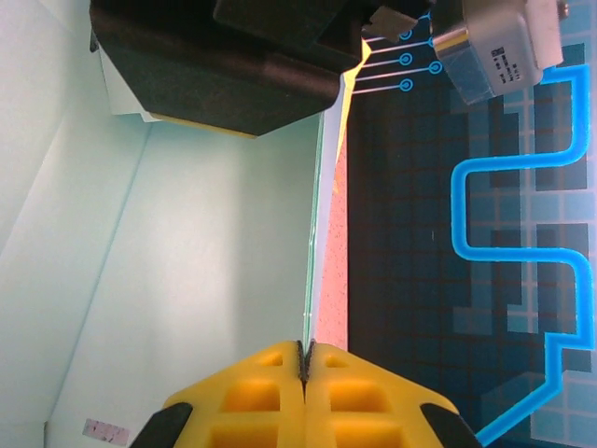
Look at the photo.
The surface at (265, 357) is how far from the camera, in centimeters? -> Roughly 8.1 centimeters from the viewpoint.
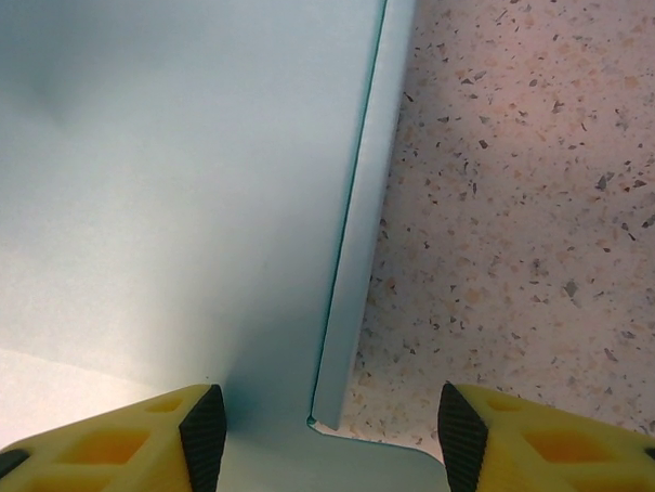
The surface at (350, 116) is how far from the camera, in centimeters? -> Roughly 9.7 centimeters from the viewpoint.
